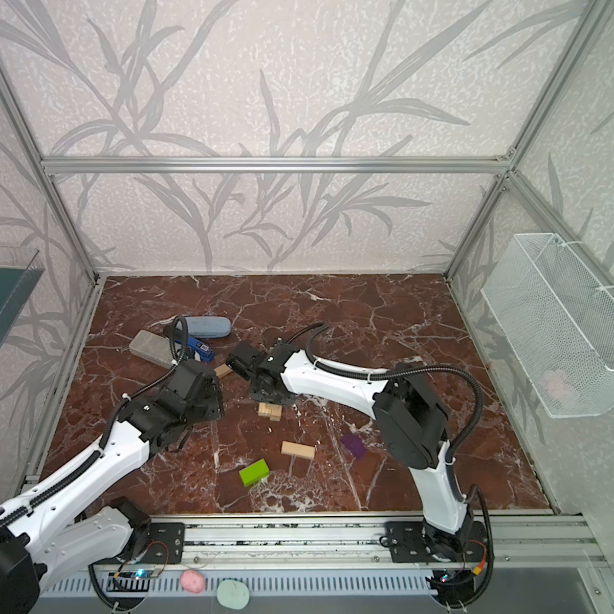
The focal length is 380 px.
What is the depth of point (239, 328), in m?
1.106
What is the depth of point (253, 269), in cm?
127.8
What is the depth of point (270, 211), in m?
1.107
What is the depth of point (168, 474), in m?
0.845
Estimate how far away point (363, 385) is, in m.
0.549
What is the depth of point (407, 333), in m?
1.095
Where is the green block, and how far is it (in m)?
(257, 472), 0.826 m
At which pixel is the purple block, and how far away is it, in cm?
(358, 447), 87.9 cm
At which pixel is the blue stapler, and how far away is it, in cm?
(175, 334), 103.9 cm
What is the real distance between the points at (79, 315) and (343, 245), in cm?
87.3
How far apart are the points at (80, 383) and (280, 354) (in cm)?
60.6
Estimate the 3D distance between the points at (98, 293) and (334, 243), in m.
0.775
